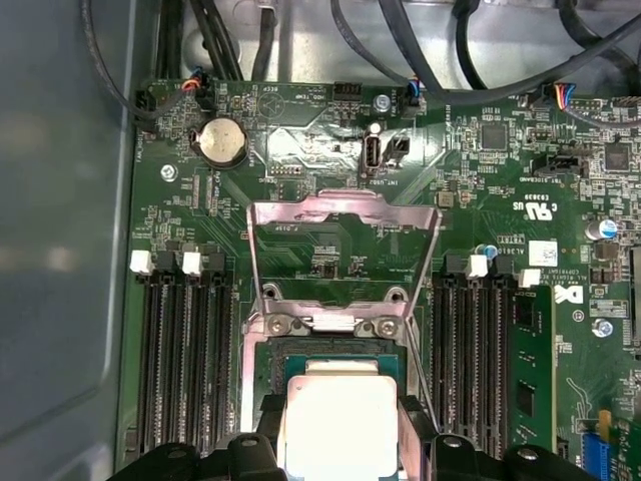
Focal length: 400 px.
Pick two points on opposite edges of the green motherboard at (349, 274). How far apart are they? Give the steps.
Real size: about 21.9 cm
Edges: (131, 274), (633, 274)
Apparent size = 633 - 131 = 502 px
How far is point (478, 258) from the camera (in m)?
0.16
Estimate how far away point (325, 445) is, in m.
0.15
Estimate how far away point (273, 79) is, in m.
0.20
